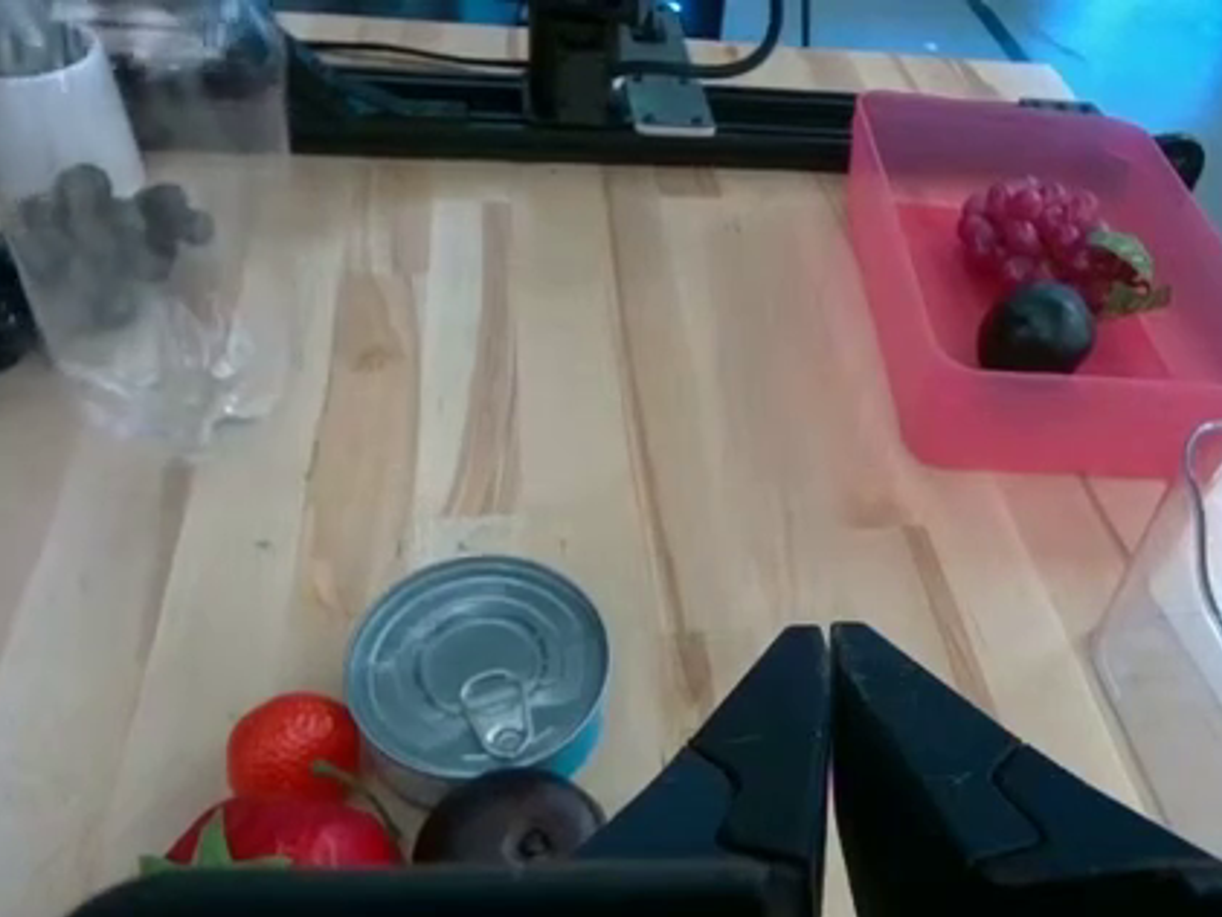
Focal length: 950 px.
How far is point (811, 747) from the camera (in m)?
0.07
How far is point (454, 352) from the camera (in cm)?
45.5
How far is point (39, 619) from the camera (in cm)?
33.3
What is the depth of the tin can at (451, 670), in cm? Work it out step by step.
Physical size ≈ 8.5 cm
Opposite edges: (344, 693), (605, 638)
Apparent size = √((605 - 344)² + (693 - 638)²) = 267 px
Depth = focal length · physical size / apparent size = 950 · 8.5 / 267 = 30.2 cm
